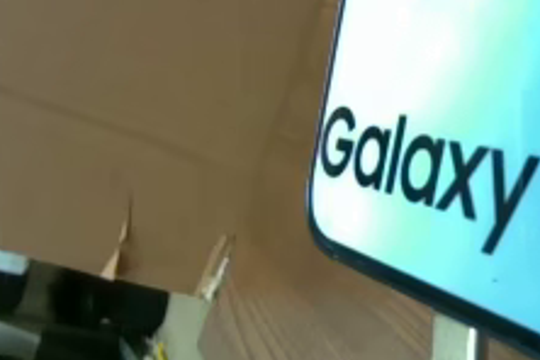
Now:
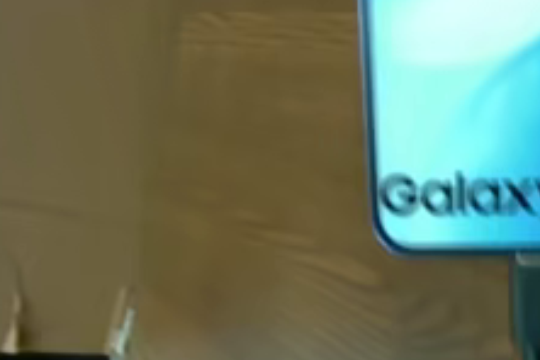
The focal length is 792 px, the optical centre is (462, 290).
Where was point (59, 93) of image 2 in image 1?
[201, 36]
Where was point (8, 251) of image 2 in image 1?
[124, 180]
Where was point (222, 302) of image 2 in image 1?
[326, 270]
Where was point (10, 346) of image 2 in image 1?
[109, 272]
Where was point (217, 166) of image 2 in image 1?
hidden
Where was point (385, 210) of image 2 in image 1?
moved
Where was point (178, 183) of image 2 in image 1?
[299, 144]
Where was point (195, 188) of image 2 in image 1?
hidden
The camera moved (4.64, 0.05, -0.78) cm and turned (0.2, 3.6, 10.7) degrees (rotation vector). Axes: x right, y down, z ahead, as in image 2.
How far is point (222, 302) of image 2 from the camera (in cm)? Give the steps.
In image 1: (326, 270)
Lens distortion: small
With the camera's turn undone = (326, 270) rotated by (-0.2, -3.6, -10.7) degrees = (273, 303)
Shift in x = 273 - 222 = 51 px
Pixels from centre = 273 - 462 = -189 px
Depth = (focal length * move right - pixels from centre * move ahead) / shift = (792 * 4.64 - (-189) * (-0.78)) / 51 = (3674.88 - 147.42) / 51 = 3527.46 / 51 = 69.2 cm
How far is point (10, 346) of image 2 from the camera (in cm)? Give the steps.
In image 1: (109, 272)
Lens distortion: small
With the camera's turn undone = (109, 272) rotated by (-0.2, -3.6, -10.7) degrees = (51, 347)
Shift in x = 51 - 10 = 41 px
Pixels from centre = 51 - 462 = -411 px
Depth = (focal length * move right - pixels from centre * move ahead) / shift = (792 * 4.64 - (-411) * (-0.78)) / 41 = (3674.88 - 320.58) / 41 = 3354.3 / 41 = 81.8 cm
